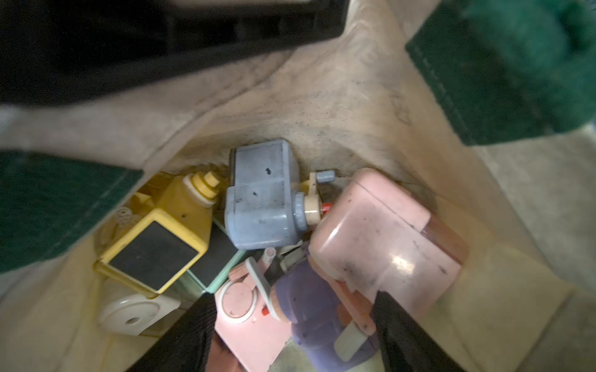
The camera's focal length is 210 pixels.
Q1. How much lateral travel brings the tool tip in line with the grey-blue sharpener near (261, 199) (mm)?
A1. left 28

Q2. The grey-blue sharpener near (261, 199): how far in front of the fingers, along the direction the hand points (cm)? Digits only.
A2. 7.5

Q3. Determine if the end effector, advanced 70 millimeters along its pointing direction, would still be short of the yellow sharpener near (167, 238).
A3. No

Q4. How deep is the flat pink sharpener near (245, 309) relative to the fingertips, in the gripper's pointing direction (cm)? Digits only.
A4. 5.8

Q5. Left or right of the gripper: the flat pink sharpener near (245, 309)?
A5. left

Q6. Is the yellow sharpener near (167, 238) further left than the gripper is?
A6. Yes

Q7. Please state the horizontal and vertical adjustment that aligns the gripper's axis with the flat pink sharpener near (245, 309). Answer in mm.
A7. left 47 / down 90

